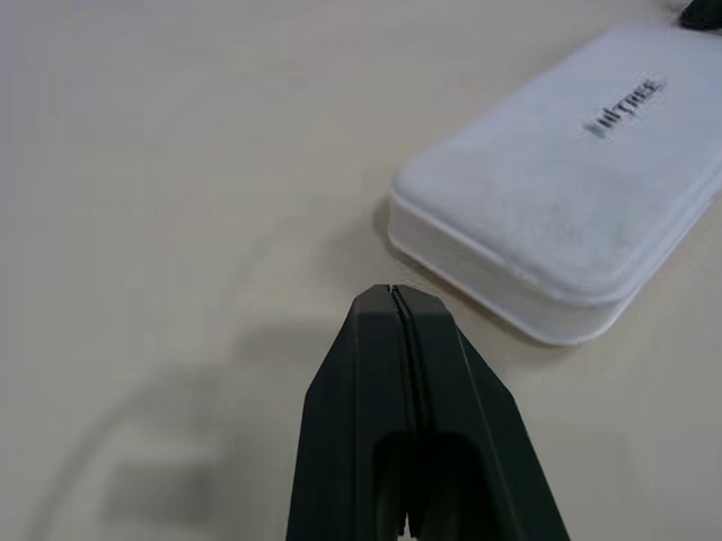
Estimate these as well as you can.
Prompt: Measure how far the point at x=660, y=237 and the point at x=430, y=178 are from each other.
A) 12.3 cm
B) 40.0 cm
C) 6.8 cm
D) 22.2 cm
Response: C

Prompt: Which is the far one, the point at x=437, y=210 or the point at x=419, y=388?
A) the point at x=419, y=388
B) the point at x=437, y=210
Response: B

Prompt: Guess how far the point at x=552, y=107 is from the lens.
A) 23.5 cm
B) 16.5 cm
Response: B

